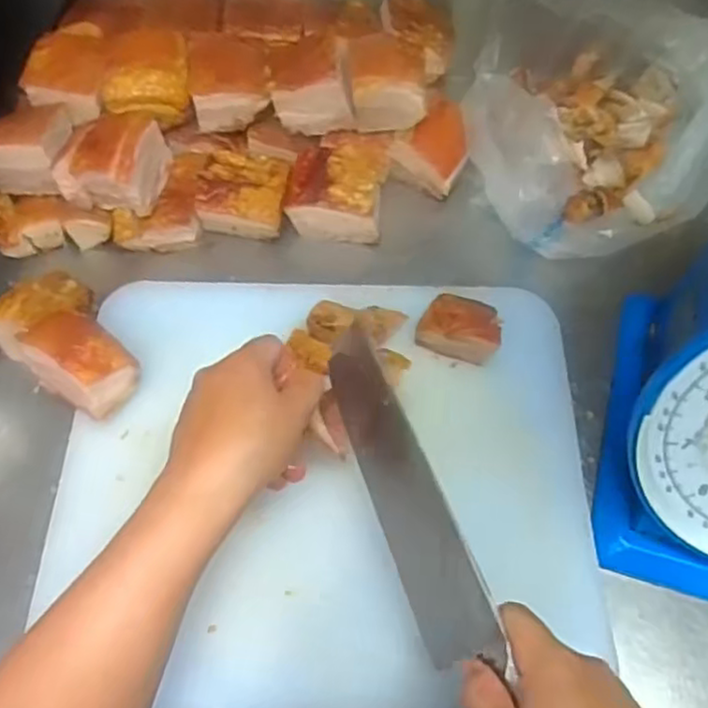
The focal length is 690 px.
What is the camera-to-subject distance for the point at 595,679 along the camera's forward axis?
0.327 meters

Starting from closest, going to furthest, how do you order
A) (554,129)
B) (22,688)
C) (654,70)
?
(22,688) → (554,129) → (654,70)

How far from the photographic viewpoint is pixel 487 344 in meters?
0.535

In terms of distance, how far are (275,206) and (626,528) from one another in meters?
0.399

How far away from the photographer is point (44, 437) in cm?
58.0

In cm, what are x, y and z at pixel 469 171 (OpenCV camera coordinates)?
(11.8, -18.6, 70.2)

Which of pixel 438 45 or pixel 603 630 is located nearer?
pixel 603 630

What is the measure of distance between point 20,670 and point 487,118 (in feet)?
1.936

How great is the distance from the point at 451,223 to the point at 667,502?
34.5cm

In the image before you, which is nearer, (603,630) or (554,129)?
(603,630)

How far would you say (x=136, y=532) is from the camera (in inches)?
13.99

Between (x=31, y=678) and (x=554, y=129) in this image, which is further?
(x=554, y=129)

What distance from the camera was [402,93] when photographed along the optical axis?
63.7 centimetres

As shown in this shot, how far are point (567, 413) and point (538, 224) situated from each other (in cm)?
18.4

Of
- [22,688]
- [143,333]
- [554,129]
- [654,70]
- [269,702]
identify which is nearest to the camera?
[22,688]

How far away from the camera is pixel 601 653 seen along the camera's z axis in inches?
18.41

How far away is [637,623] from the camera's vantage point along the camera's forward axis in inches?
19.36

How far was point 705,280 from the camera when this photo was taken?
51.1 cm

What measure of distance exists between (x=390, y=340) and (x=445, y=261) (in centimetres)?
16.4

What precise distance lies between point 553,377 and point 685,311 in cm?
10.9

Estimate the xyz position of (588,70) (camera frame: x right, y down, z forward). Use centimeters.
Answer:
(26.4, -31.8, 77.2)

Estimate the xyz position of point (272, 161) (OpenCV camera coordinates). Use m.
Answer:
(-0.079, -0.186, 0.666)

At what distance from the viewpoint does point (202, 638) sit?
0.458m
